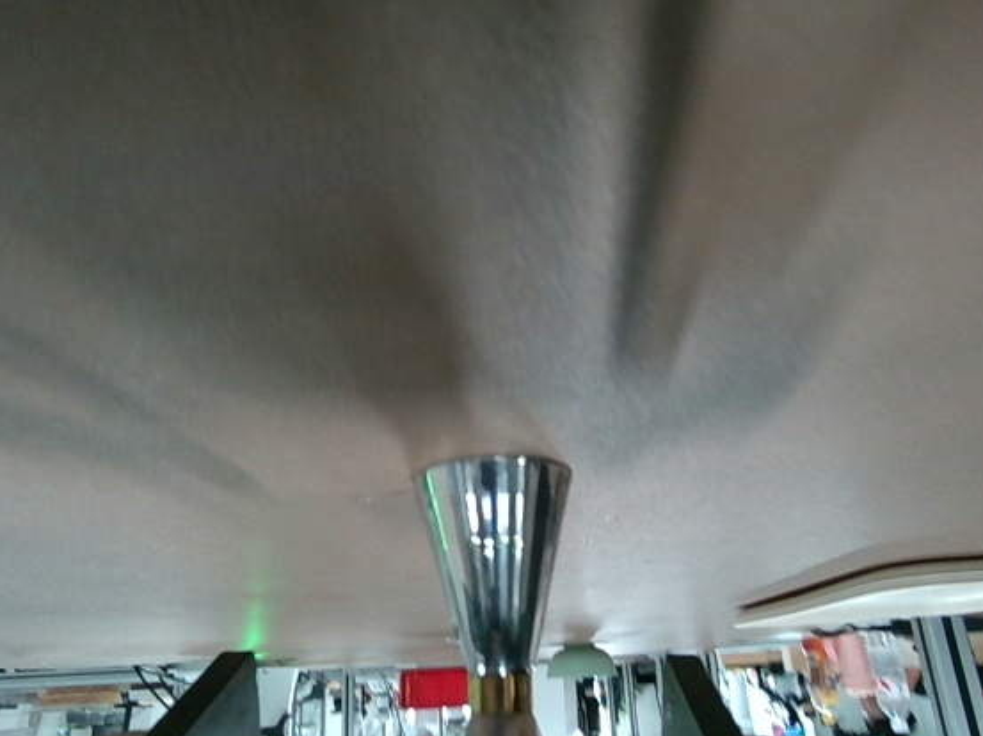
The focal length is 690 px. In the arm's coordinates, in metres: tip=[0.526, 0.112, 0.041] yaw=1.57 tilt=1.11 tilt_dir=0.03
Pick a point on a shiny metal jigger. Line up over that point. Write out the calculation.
Shiny metal jigger: at (495, 541)
Spot straight below the gripper: (460, 694)
Gap right in the picture ≈ 0.011 m
Gap up in the picture ≈ 0.013 m
Picture right, in the arm's axes = (cos(yaw), sin(yaw)) = (cos(1.57), sin(1.57)) = (0.001, 1.000)
Picture up, in the arm's axes = (-sin(yaw), cos(yaw)) = (-1.000, 0.001)
Move = gap right × picture right + gap up × picture up = 0.011 × (0.001, 1.000) + 0.013 × (-1.000, 0.001) = (-0.013, 0.011) m
Target = tip + move = (0.526, 0.112) + (-0.013, 0.011) = (0.513, 0.123) m
Distance to move = √((-0.013)² + 0.011²) = 0.017 m
Lined up already (within 0.02 m)? 0.017 < 0.02, so yes
